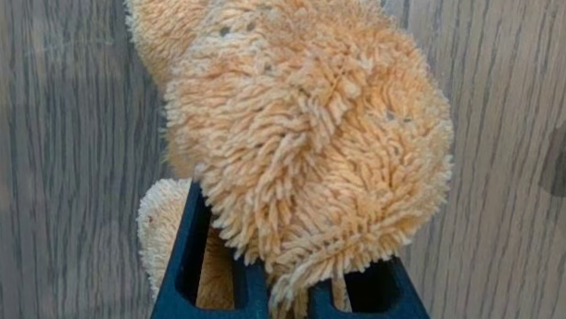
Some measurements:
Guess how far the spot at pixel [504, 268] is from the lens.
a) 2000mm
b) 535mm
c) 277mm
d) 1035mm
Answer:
c)
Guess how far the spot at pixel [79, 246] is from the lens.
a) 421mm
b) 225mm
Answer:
b)
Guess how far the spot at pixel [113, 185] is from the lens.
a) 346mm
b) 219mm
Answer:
b)
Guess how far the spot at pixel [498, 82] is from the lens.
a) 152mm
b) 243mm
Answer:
b)
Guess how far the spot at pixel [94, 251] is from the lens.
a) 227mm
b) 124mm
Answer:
a)
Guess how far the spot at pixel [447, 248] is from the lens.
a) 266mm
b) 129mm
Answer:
a)
